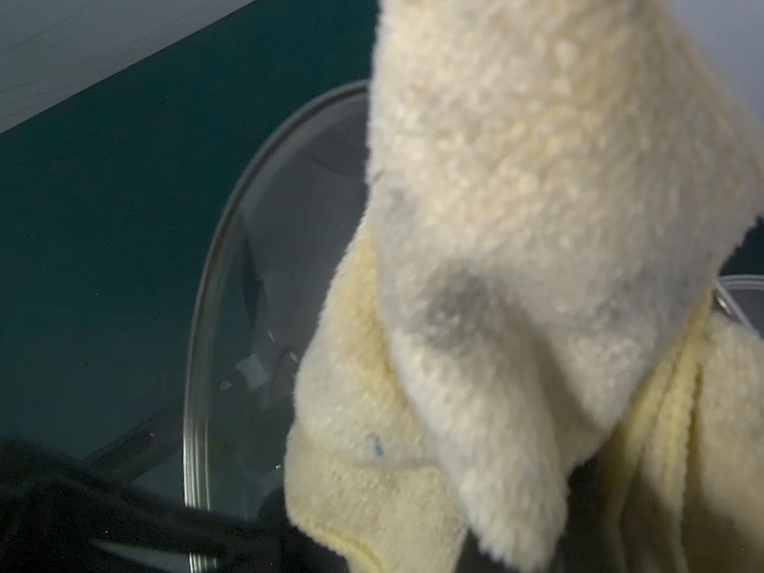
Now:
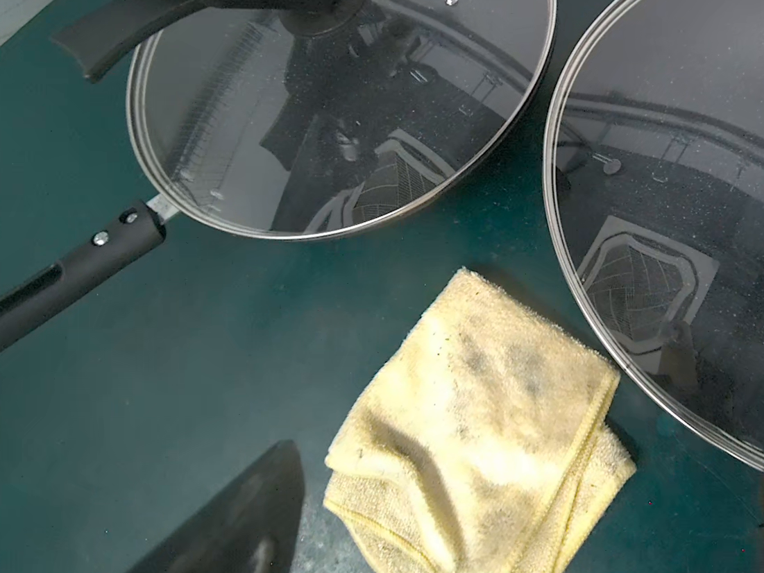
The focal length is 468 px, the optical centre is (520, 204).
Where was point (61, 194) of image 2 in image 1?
[71, 299]
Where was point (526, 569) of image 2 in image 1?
out of view
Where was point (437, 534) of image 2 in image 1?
out of view
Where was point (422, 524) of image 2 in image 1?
out of view
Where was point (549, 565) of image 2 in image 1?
out of view
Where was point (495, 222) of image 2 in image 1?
hidden
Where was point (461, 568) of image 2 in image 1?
out of view
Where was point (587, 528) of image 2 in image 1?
out of view
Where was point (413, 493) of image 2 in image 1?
out of view
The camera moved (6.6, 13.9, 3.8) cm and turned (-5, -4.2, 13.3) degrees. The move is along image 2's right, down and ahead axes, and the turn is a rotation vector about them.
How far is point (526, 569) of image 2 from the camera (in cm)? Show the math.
Match in image 1: out of view, so can't triangulate
Depth: about 26.9 cm
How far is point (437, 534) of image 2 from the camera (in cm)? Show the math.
Match in image 1: out of view, so can't triangulate
Depth: about 26.5 cm
